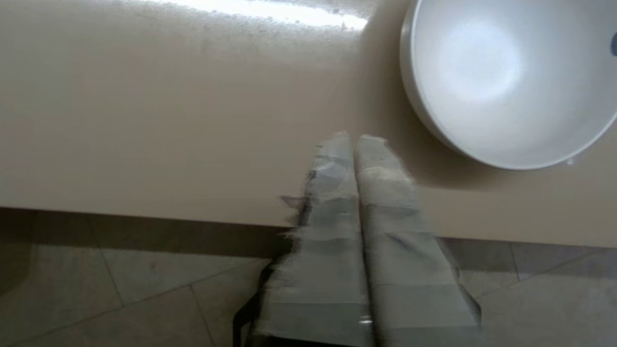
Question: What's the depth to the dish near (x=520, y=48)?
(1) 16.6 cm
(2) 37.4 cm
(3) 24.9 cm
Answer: (3)

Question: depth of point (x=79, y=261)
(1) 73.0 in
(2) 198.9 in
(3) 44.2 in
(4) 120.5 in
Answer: (3)

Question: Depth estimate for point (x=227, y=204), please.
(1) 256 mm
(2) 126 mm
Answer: (1)

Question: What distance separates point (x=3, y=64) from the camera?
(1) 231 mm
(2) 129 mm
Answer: (1)

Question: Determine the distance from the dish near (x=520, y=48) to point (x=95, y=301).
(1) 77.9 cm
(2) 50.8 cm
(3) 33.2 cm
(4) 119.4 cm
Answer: (4)

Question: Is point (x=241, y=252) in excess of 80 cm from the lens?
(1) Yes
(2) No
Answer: (1)

